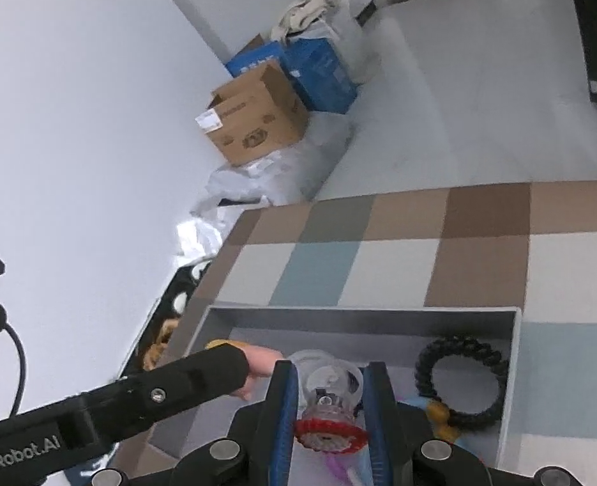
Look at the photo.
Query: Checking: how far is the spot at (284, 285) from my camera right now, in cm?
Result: 30.6cm
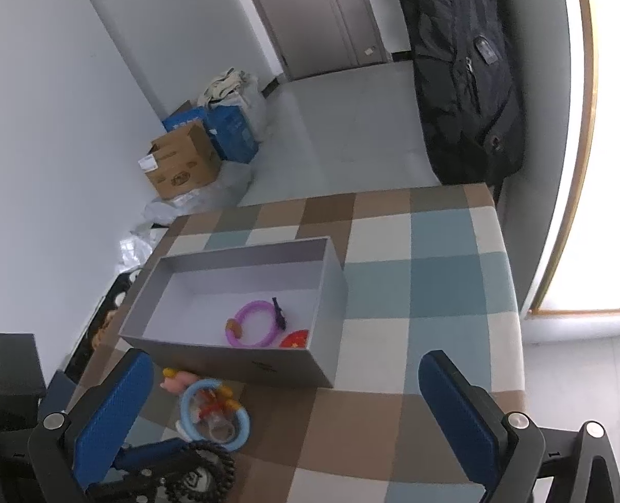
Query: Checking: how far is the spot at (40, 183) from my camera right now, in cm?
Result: 74.9cm
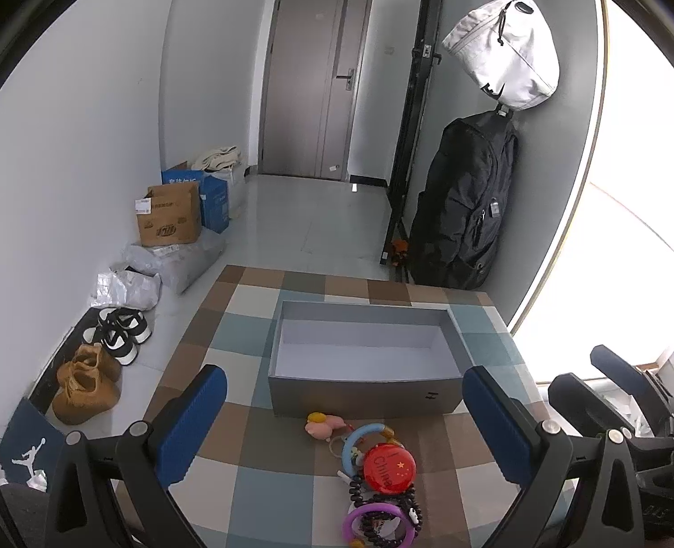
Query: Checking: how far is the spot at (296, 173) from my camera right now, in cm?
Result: 244.9cm
